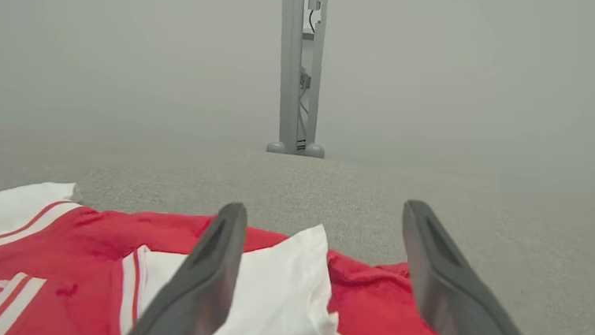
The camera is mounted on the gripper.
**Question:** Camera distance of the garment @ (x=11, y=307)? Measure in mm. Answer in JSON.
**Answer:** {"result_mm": 201}

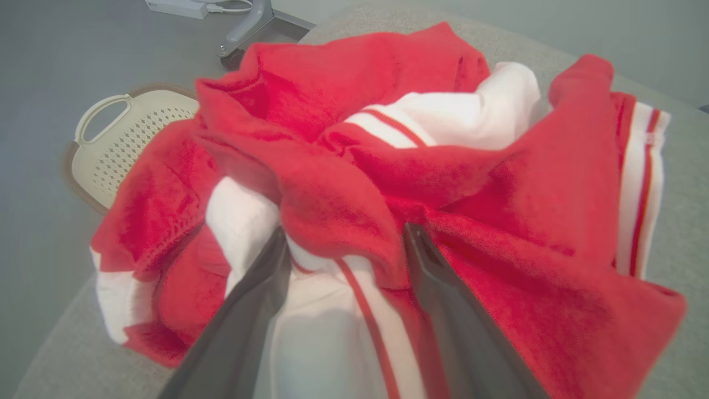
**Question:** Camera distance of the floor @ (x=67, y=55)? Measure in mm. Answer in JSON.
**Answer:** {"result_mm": 704}

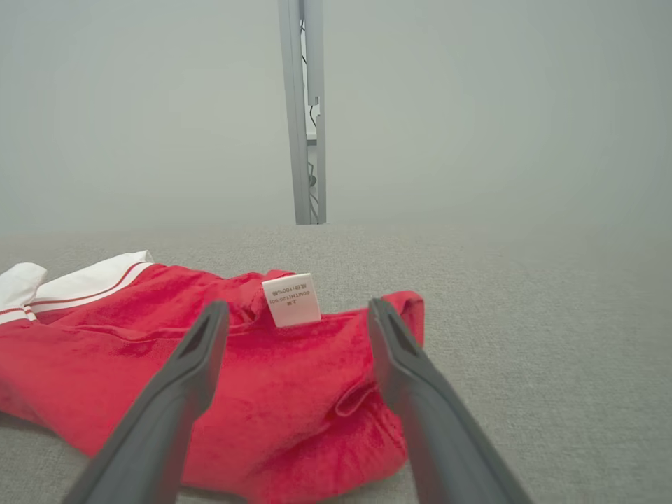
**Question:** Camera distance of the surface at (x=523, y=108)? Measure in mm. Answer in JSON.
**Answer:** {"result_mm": 673}

